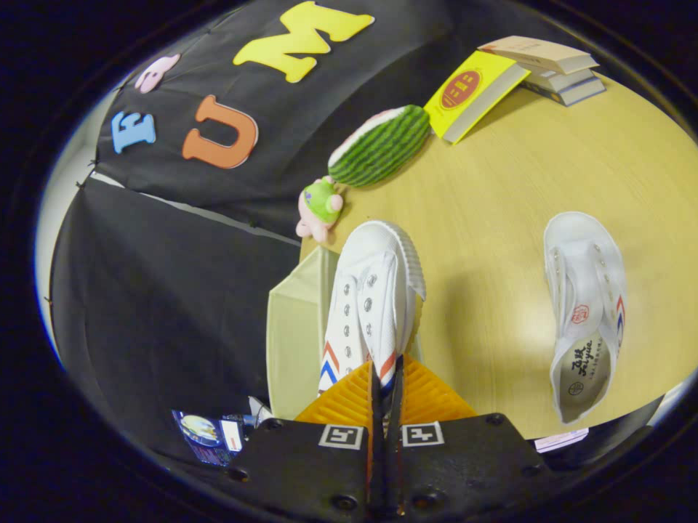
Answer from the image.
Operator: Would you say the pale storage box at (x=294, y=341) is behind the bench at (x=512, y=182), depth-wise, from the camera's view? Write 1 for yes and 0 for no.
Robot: 1
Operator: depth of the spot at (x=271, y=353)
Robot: 14.7 inches.
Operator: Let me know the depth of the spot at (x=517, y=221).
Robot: 9.9 inches.
